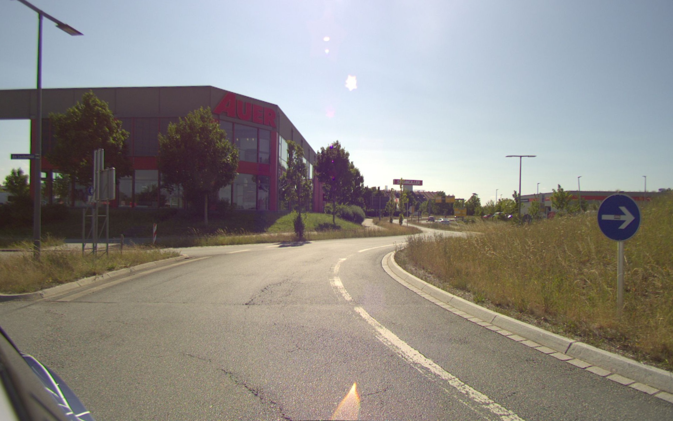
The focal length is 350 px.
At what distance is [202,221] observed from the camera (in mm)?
27172

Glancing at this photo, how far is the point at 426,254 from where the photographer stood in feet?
33.4

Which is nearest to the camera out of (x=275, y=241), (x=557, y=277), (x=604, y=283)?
(x=604, y=283)

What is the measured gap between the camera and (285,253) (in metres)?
13.9

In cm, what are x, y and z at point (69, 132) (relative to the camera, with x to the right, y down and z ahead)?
(-1778, -509, 2375)

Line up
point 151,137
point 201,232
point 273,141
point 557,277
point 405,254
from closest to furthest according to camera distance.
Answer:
point 557,277 → point 405,254 → point 201,232 → point 151,137 → point 273,141

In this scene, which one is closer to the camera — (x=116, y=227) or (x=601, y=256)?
(x=601, y=256)

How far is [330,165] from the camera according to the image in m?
32.5

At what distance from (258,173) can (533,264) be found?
2948 centimetres

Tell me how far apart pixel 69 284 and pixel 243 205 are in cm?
2791

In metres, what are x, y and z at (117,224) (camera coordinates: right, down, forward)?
(-15.67, 1.05, 25.64)

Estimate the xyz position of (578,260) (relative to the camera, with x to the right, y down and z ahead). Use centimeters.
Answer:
(507, 103, 716)

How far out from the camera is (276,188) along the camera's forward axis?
36452 mm

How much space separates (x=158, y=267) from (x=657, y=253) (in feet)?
39.2

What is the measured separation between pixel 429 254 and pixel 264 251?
787cm

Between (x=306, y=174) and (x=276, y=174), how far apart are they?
47.2 feet

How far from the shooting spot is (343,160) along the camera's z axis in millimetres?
33744

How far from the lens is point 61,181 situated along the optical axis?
31.9 meters

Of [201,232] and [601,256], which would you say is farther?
[201,232]

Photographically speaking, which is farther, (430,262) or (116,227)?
(116,227)

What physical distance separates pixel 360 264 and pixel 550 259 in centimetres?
477

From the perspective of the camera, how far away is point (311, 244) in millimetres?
19096

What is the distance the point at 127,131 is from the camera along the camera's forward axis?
31.3 m
